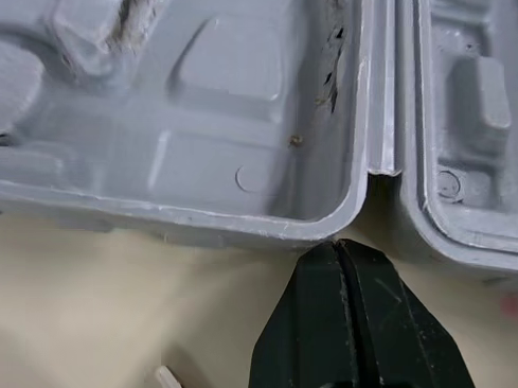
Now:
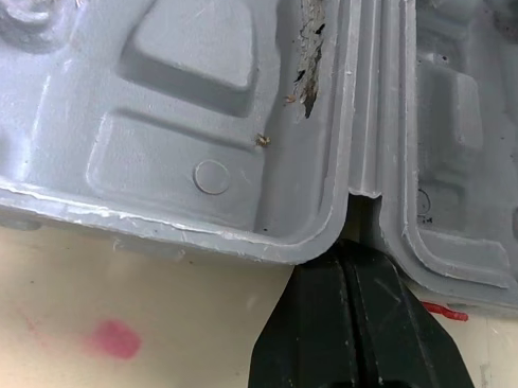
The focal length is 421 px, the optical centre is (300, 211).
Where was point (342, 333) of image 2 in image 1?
on the gripper
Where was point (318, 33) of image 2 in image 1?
moved
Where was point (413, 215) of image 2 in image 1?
moved
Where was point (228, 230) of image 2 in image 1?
moved
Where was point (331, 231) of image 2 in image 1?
moved
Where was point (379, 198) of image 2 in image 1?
moved
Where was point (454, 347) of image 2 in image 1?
on the gripper
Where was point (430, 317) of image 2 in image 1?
on the gripper
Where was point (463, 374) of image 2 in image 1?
on the gripper
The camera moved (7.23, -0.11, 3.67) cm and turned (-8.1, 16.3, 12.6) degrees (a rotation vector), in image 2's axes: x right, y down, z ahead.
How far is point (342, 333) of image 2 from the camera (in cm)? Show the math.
Same point in image 1: it moves with the camera, so can't triangulate
Estimated depth ≈ 6.3 cm
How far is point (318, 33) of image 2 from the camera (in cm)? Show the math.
Same point in image 1: it moved, so can't triangulate
Estimated depth ≈ 10.0 cm
